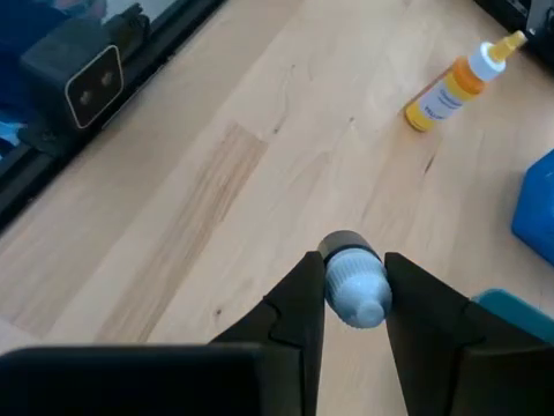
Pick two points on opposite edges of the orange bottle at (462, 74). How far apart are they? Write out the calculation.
Real span ≈ 3.4 cm
Edges: (452, 63), (479, 93)
Span in pixels = sqrt((479 - 452)^2 + (93 - 63)^2) = 40 px
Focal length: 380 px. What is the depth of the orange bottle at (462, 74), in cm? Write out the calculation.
Distance = focal length * real span / span in pixels = 380 * 3.4 / 40 = 32.3 cm
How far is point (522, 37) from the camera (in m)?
0.277
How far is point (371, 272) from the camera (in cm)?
9.2
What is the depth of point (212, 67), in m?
0.297
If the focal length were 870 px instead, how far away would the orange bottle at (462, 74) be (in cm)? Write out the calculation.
Distance = focal length * real span / span in pixels = 870 * 3.4 / 40 = 74.0 cm
